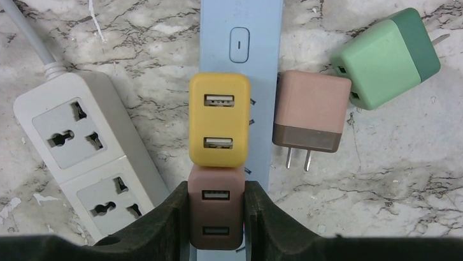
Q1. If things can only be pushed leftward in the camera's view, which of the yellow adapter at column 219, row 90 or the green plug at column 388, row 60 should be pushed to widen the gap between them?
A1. The yellow adapter

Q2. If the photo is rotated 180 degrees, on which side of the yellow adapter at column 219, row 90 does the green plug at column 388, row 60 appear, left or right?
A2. Left

